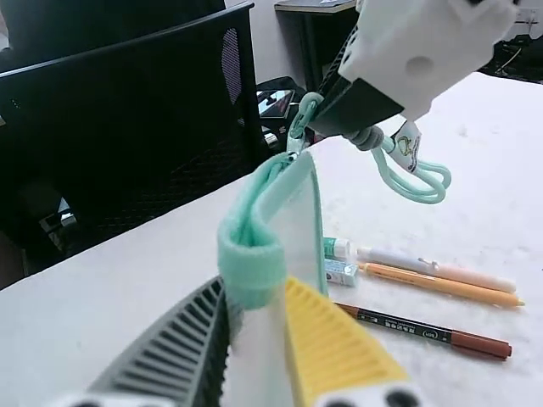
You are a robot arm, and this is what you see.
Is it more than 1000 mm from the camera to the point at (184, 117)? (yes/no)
no
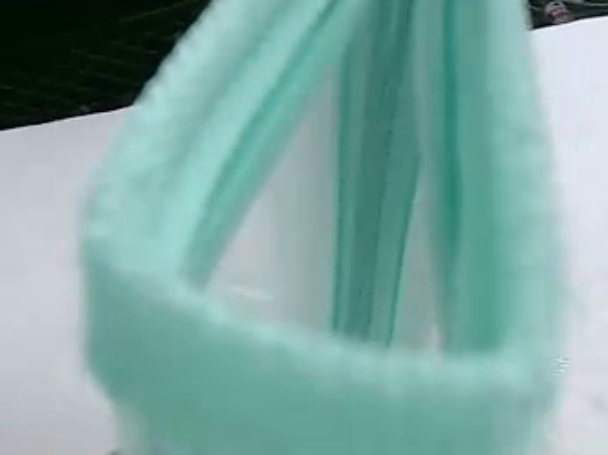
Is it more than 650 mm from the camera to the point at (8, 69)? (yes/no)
yes
